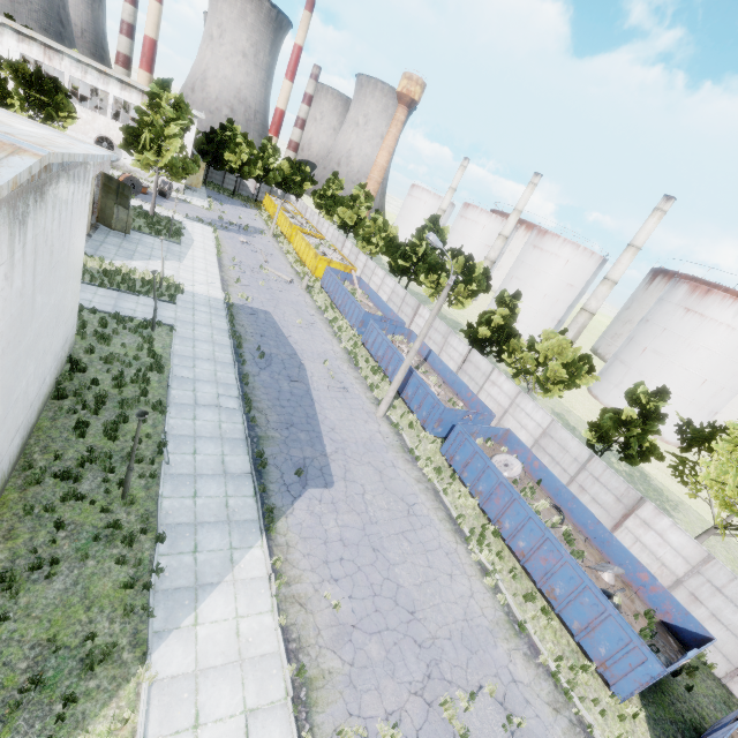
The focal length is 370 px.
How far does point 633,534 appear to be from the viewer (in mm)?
18500

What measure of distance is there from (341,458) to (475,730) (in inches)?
395

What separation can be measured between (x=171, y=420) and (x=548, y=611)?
54.0 feet

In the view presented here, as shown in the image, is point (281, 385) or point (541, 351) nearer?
point (281, 385)

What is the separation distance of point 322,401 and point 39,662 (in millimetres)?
14310

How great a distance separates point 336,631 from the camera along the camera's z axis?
34.6 ft

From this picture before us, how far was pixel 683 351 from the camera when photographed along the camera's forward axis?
139ft

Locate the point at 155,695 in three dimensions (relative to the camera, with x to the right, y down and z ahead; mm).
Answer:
(-4572, 6987, 7887)

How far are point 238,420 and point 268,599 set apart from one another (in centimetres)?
785

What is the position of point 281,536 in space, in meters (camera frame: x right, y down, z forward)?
(-2.92, 5.63, 12.39)

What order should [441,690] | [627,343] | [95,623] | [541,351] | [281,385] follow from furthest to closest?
[627,343] > [541,351] > [281,385] > [441,690] > [95,623]

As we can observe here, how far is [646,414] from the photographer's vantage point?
75.8ft

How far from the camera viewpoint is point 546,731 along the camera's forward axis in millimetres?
10602

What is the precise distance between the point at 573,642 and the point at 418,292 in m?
54.4

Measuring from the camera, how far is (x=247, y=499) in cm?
1306

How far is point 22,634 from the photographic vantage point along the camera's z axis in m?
7.84

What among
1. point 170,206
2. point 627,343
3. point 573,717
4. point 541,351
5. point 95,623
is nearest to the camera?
point 95,623

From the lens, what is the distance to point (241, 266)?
3491 centimetres

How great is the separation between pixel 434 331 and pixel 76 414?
2697cm

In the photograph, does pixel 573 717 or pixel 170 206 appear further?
pixel 170 206

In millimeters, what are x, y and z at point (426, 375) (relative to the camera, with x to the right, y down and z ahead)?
(4198, 466, 27141)

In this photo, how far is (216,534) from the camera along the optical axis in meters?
11.5

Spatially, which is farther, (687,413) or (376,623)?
(687,413)
